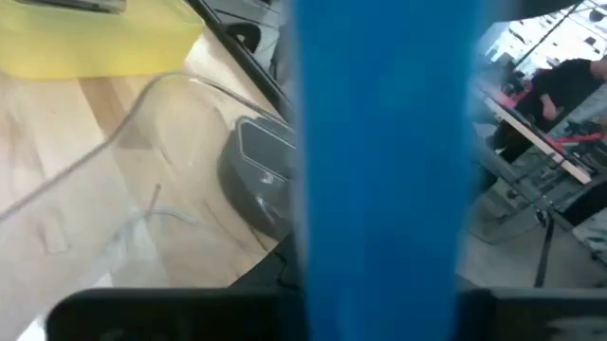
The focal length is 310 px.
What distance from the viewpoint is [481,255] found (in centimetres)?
234.3

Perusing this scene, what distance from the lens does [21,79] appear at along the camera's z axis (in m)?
0.249

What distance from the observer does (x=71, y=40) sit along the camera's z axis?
257mm

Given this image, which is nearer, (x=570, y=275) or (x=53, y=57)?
(x=53, y=57)

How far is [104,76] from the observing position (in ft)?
0.993

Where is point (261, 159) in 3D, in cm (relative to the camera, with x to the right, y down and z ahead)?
(-4.1, -1.3, 29.6)

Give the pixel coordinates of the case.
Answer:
(384, 142)

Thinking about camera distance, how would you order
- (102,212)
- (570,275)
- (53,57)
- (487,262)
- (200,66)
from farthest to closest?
(570,275)
(487,262)
(200,66)
(53,57)
(102,212)

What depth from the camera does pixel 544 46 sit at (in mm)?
2556

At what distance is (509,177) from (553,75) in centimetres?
91.0

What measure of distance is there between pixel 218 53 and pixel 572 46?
3.173m

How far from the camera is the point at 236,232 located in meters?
0.256

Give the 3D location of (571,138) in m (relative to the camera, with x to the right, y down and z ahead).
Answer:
(2.075, -0.265, 2.370)

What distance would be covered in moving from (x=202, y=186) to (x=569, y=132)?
119.22 inches

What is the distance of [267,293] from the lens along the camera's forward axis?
1.36 inches

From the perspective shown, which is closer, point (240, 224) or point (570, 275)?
point (240, 224)

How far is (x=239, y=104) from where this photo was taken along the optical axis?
398 millimetres

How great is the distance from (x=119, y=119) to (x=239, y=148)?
0.108 meters
